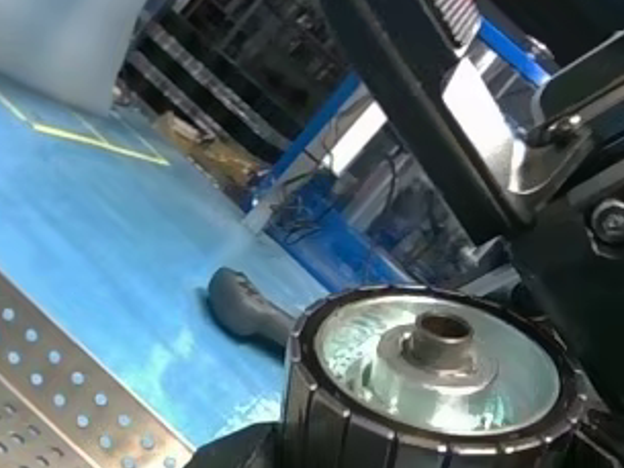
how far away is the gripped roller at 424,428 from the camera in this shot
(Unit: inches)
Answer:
about 3.2in
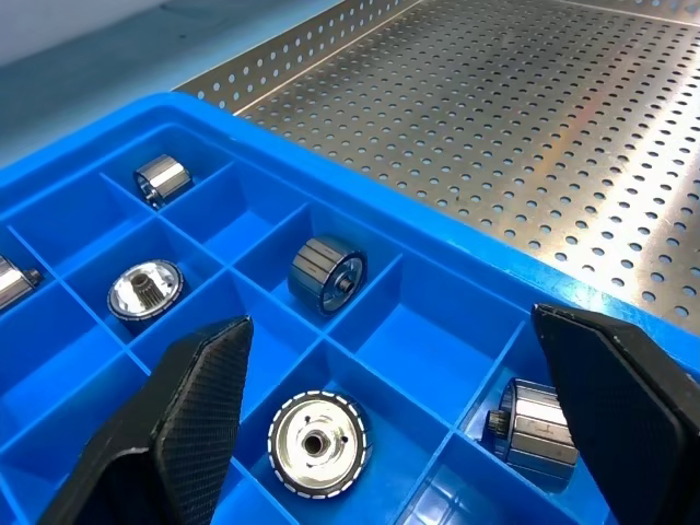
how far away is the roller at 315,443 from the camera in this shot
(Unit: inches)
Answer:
about 6.5in
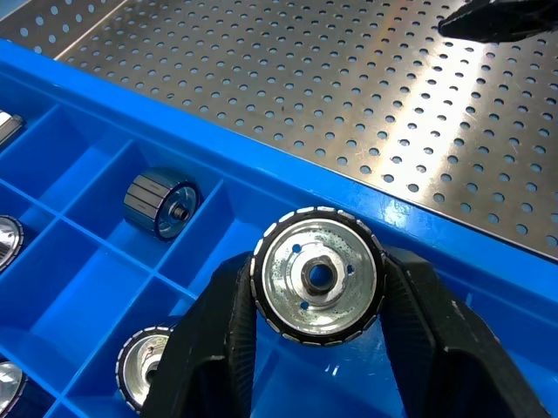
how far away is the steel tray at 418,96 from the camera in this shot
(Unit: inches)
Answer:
about 10.6in
